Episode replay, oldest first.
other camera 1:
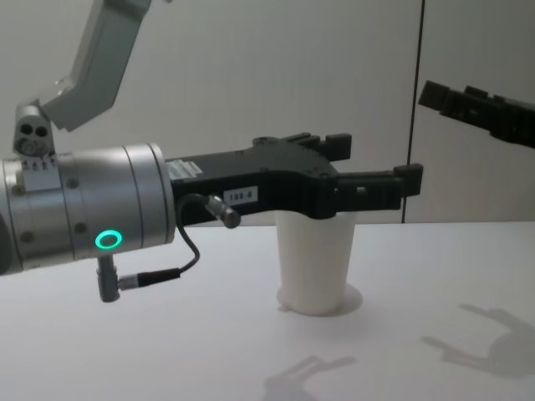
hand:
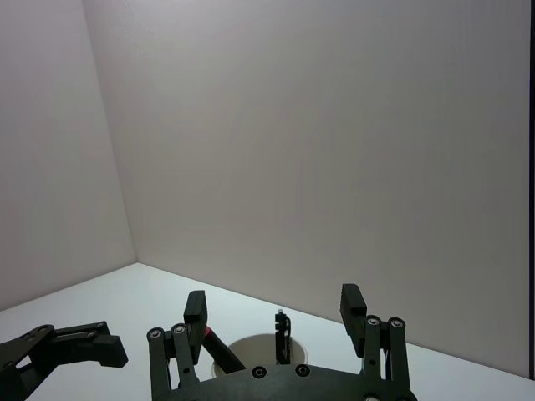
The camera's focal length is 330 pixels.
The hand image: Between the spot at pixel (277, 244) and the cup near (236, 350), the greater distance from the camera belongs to the spot at pixel (277, 244).
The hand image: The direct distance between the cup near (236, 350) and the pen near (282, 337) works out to 52 mm.
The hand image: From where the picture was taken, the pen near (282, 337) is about 327 mm away.
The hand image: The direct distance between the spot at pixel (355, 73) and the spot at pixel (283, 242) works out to 303 mm.
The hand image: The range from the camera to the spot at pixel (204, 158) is 669 mm.
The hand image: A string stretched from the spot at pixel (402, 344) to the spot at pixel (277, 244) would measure 469 mm.
